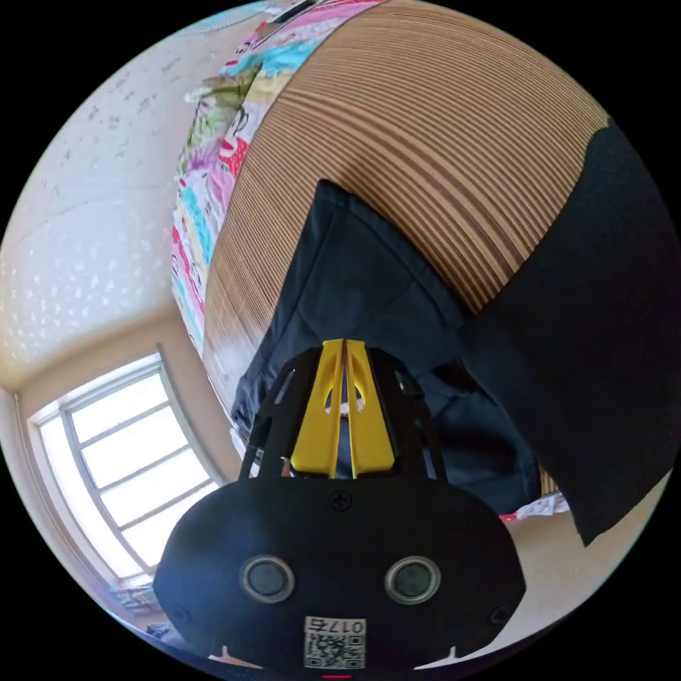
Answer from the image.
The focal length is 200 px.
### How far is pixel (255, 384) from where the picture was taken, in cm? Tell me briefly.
About 54.0 centimetres.

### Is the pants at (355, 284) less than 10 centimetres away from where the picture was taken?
no

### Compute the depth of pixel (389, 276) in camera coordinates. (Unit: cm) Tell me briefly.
About 21.2 centimetres.

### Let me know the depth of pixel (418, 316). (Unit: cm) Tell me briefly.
Close to 20.7 centimetres.

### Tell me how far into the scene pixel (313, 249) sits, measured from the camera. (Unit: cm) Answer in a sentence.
I'd say 25.7 centimetres.

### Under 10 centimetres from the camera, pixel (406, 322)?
no

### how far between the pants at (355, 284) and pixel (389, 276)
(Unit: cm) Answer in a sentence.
I get 4.8 centimetres.

